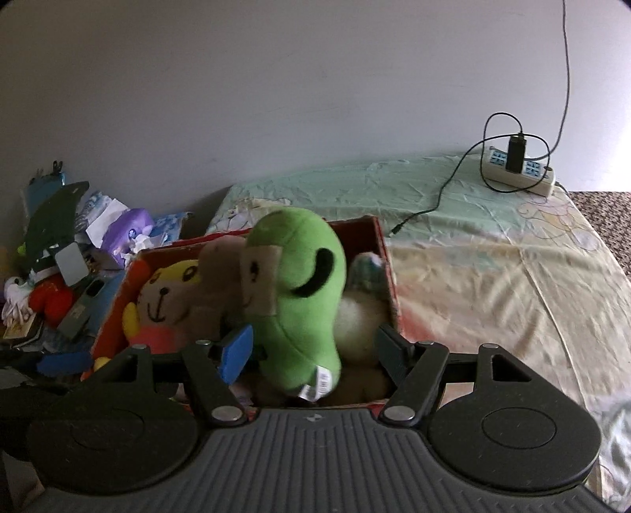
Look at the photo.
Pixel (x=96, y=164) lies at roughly 64.6 cm from the camera.
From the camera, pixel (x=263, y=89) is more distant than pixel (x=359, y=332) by 33.3 cm.
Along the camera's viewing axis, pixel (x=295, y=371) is 17.0 cm out.
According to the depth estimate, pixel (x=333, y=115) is 58.3 cm from the camera.
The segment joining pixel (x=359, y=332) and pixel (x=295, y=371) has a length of 6.2 cm.
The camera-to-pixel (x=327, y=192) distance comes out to 58.5 cm.
